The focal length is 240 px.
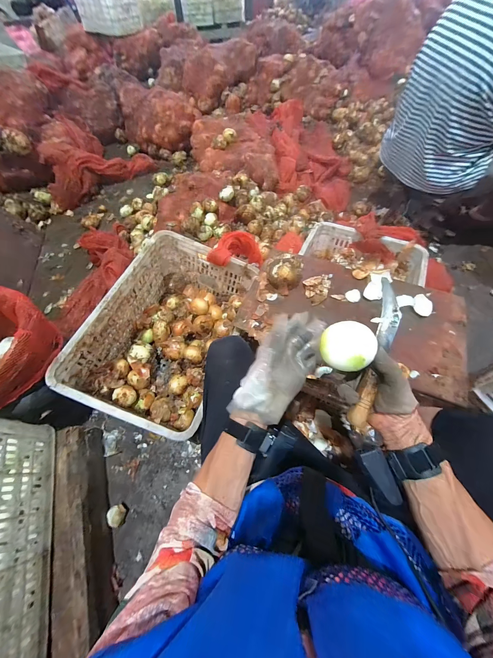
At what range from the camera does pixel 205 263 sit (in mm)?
807

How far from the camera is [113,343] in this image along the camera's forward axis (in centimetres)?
73.6

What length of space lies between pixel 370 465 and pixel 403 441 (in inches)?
2.12

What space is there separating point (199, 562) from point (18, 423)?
58.4 cm

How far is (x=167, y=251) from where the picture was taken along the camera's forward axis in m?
0.824

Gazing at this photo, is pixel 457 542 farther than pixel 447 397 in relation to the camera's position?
No

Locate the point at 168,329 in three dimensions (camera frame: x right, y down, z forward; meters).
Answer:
(-0.263, 0.001, 0.816)

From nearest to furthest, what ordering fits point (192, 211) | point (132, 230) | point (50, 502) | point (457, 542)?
point (457, 542) < point (50, 502) < point (192, 211) < point (132, 230)

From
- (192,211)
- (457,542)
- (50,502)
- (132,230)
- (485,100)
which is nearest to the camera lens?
(457,542)

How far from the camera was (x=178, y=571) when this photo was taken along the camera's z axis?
0.252 m

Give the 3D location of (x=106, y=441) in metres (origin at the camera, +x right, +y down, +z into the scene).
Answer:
(-0.451, 0.362, 0.776)

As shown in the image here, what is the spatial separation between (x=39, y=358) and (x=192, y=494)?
1.811 feet

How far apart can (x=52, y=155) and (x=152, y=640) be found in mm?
2062

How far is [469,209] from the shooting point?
115.1cm

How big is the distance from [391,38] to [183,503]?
273.0 centimetres

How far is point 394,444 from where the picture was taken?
323 millimetres

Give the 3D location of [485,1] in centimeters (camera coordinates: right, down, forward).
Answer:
(60.0, -81.9, 60.5)

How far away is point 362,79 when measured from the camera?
5.678ft

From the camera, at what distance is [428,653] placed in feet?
0.591

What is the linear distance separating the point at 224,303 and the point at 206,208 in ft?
1.557

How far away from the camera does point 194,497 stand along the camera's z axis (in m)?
0.311

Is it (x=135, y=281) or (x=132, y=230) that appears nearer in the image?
(x=135, y=281)
